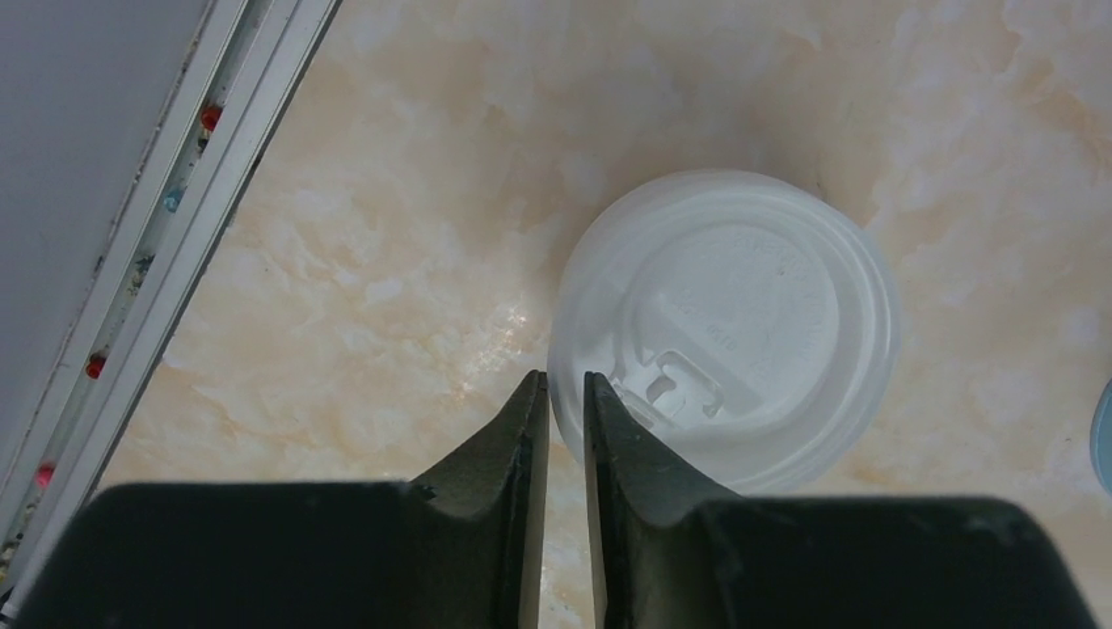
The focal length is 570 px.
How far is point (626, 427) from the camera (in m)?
0.104
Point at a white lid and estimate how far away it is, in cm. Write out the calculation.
Position in the image: (728, 311)
Edges: (559, 296), (894, 361)
Size in pixels = sqrt((894 - 559)^2 + (361 - 296)^2) = 341 px
True size: about 9.1 cm
Distance = focal length * true size / size in pixels = 570 * 9.1 / 341 = 15.2 cm
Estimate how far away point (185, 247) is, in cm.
19.8
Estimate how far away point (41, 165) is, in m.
0.182
